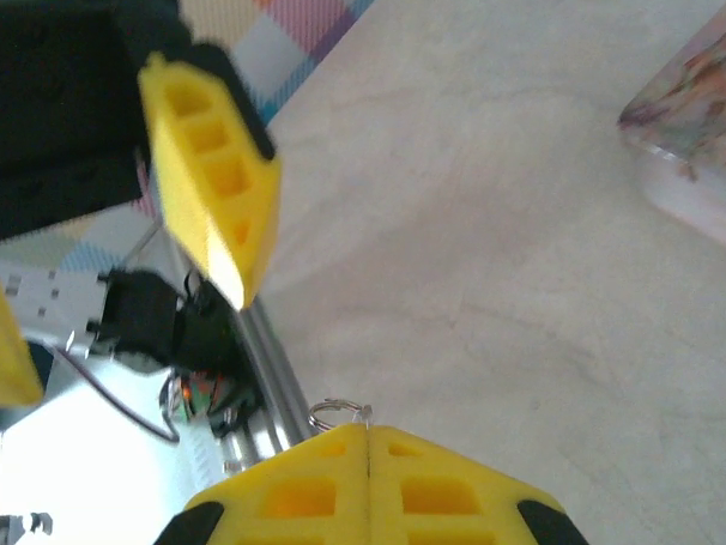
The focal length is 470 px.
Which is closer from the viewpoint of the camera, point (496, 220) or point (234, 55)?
point (496, 220)

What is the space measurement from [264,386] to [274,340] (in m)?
0.048

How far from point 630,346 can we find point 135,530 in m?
0.529

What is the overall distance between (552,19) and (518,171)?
0.157 meters

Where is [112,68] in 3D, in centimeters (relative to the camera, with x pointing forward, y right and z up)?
(13.5, -7.3, 5.9)

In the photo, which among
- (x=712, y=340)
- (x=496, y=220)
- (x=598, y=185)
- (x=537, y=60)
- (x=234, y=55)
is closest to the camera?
(x=712, y=340)

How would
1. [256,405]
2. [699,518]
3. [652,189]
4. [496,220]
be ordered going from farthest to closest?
[256,405]
[496,220]
[652,189]
[699,518]

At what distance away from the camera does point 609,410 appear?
11.44 inches

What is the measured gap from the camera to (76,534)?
576 mm

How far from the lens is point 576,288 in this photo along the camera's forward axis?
329 millimetres

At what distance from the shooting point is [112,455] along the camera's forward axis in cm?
59.1

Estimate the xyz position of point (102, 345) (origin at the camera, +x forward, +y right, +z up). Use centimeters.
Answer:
(40.6, -22.7, -6.4)

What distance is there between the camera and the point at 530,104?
0.408 meters

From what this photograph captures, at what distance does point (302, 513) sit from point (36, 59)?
130mm

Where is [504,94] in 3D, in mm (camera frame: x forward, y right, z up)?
(428, 129, 163)

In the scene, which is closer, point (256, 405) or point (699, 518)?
point (699, 518)

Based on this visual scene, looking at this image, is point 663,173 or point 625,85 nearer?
point 663,173

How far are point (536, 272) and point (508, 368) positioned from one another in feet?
0.243

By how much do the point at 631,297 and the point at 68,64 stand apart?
321 mm

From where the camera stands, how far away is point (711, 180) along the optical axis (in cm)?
22.8

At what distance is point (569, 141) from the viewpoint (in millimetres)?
373

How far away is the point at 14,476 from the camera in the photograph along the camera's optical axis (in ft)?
2.389

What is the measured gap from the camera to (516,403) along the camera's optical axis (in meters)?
0.325
